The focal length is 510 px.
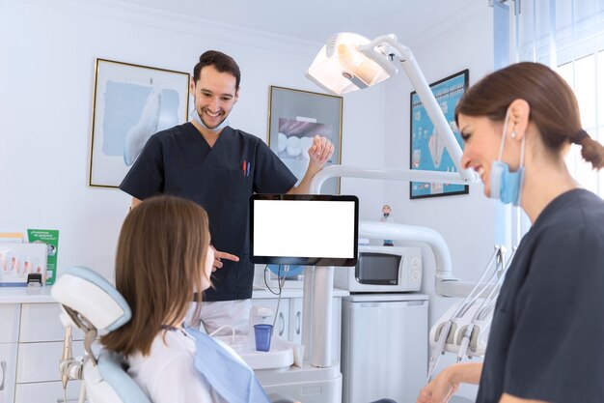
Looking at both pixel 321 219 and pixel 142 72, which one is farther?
pixel 142 72

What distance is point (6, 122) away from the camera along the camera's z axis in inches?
106

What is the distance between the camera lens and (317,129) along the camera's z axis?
3434 mm

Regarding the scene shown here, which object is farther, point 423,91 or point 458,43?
point 458,43

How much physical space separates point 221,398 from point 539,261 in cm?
64

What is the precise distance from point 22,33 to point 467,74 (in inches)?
95.9

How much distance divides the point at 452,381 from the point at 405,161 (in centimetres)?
241

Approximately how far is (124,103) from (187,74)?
1.36ft

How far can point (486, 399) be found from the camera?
78cm

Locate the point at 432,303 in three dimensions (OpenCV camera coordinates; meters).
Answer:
(0.78, 0.61, 3.06)

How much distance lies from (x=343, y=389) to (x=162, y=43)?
2255 mm

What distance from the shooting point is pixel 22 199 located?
106 inches

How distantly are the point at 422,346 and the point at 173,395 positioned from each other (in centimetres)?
238

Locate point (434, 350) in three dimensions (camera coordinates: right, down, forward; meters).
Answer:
(0.34, 0.39, 1.33)

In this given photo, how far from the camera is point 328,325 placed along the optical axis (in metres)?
1.37

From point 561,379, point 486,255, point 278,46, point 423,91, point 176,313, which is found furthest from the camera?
point 278,46

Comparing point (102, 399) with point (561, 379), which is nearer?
point (561, 379)

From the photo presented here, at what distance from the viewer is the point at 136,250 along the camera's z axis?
97 cm

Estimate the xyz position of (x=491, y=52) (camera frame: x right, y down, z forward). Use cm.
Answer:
(101, -79, 271)

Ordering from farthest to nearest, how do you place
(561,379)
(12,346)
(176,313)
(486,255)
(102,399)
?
(486,255), (12,346), (176,313), (102,399), (561,379)

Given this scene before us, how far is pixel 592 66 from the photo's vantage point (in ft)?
6.97

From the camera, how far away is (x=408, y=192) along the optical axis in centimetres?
333

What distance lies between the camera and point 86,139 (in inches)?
112
